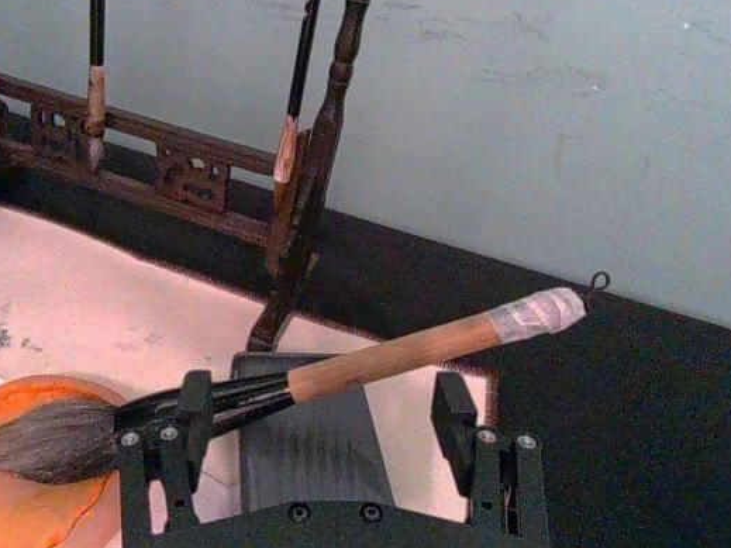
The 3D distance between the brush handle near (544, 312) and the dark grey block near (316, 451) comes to 10 centimeters.
